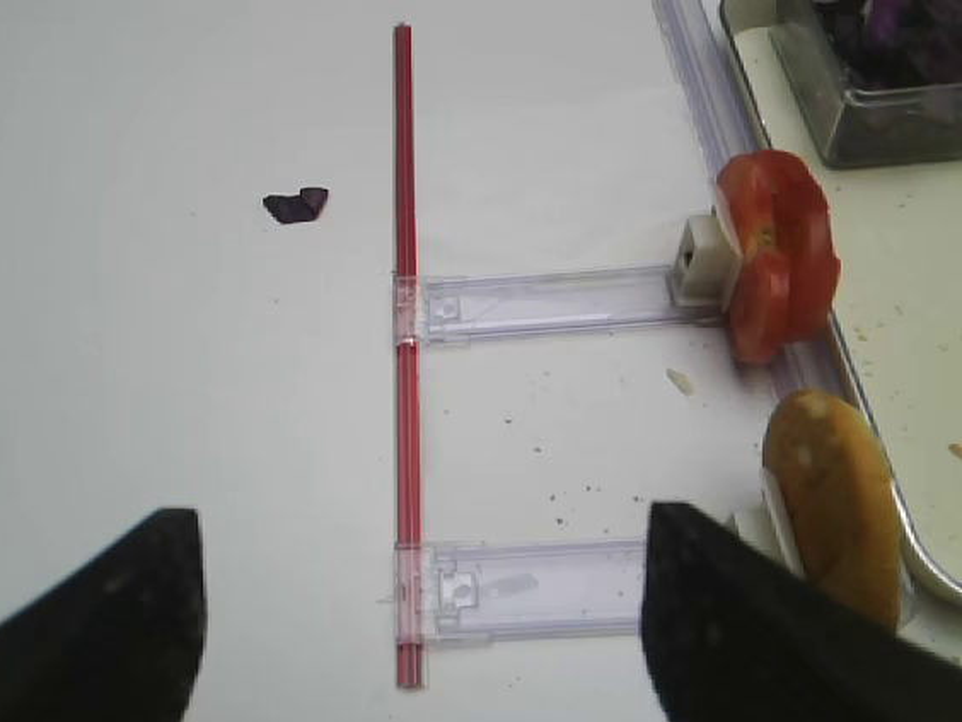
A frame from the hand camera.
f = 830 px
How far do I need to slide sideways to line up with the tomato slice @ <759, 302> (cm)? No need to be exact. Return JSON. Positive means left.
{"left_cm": -14}
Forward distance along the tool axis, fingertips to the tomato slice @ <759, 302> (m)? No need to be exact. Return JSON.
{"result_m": 0.22}
